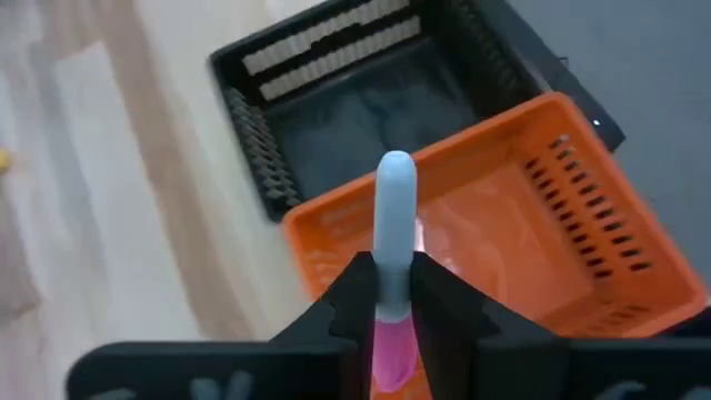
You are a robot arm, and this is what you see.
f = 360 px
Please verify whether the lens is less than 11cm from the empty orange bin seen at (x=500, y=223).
No.

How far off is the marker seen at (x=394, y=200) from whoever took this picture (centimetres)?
9.4

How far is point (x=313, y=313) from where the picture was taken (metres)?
0.068

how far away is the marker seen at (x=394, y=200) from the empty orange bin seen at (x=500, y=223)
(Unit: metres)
0.143

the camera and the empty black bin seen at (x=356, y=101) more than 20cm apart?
Yes.

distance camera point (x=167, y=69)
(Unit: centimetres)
27.4

